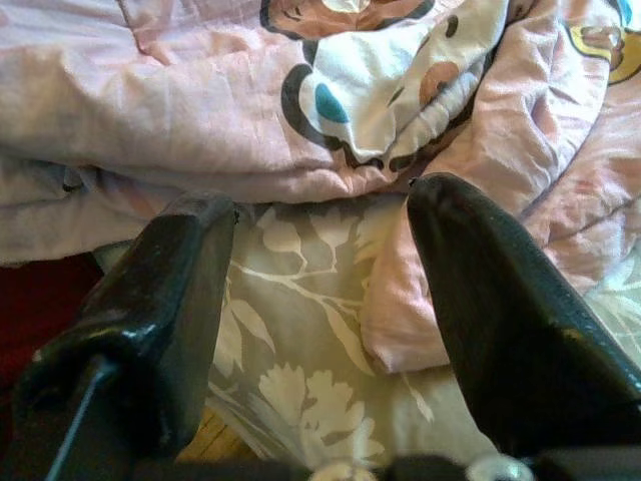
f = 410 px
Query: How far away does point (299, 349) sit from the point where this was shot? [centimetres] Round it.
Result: 25 cm
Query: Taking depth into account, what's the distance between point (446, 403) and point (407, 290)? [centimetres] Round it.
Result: 7 cm
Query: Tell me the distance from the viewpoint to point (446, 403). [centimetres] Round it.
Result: 23 cm
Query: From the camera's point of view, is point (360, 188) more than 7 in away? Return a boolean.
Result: true
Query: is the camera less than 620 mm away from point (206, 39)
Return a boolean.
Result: true
